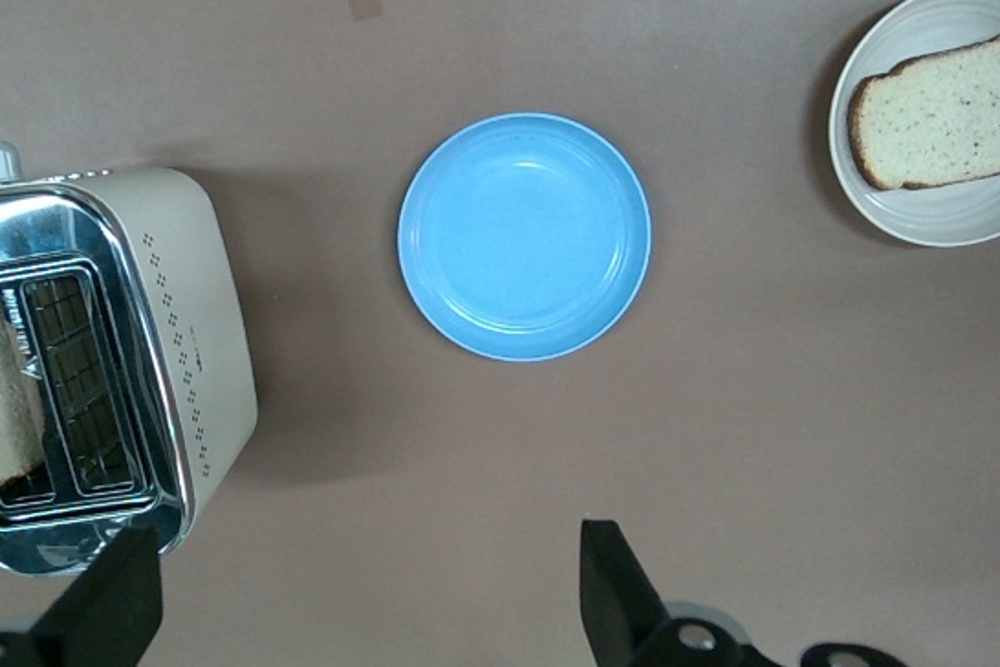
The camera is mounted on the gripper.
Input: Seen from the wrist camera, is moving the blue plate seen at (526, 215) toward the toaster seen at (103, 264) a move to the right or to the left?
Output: left
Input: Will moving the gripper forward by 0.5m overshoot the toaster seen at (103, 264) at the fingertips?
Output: yes
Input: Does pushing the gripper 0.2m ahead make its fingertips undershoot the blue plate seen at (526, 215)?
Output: yes
